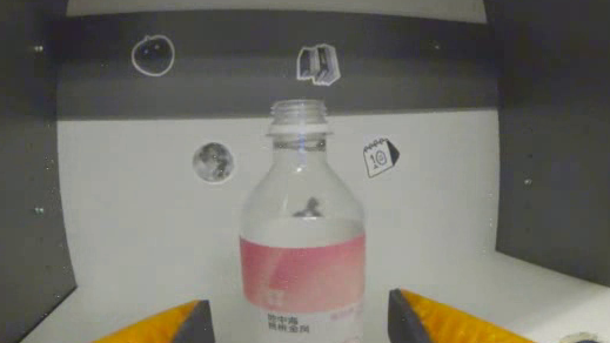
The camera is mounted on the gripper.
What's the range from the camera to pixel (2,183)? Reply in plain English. Measured from the camera, pixel (2,183) is 20.9 cm away.
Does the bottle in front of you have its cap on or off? The cap is off
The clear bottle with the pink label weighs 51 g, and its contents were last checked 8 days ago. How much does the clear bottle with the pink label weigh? 51 g
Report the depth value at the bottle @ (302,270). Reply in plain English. From the lens, the bottle @ (302,270) is about 16.5 cm away.
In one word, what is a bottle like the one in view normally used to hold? Drinks
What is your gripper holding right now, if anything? My gripper doesn't appear to be holding anything; its fingers are apart on either side of the bottle.
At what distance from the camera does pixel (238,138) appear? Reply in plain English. From where the picture was taken, pixel (238,138) is about 34.0 cm away.
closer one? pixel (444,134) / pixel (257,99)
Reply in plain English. Comparing pixel (444,134) and pixel (257,99), the smaller distance from the camera belongs to pixel (257,99).
